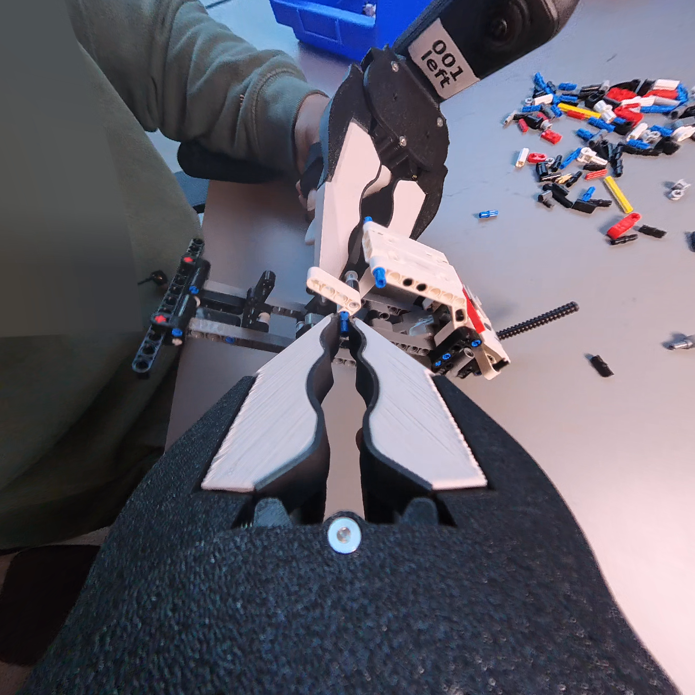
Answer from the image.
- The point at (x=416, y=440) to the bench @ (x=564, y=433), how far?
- Looks like 7.2 inches.
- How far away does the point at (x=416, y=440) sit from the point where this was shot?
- 2.9 inches from the camera.
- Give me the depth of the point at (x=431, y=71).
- 7.1 inches or so.
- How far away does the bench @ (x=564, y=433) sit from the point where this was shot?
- I'd estimate 7.8 inches.
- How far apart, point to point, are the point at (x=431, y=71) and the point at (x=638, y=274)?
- ~8.2 inches
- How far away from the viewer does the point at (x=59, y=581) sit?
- The depth is 11.8 inches.
